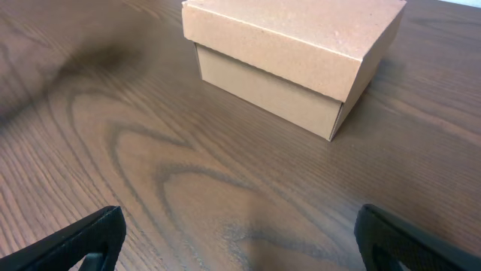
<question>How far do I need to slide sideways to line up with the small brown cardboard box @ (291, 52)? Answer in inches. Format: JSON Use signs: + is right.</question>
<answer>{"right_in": 1.8}</answer>
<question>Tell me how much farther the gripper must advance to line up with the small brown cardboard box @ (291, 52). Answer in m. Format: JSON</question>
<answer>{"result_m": 0.154}</answer>
